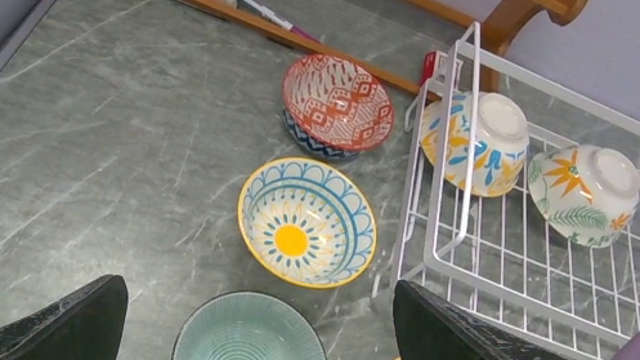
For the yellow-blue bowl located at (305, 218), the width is 12.2 cm.
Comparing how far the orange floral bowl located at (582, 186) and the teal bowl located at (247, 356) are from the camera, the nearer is the teal bowl.
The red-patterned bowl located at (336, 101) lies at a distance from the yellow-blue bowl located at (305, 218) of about 15.1 cm.
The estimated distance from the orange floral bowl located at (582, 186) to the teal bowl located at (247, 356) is 37.0 cm.
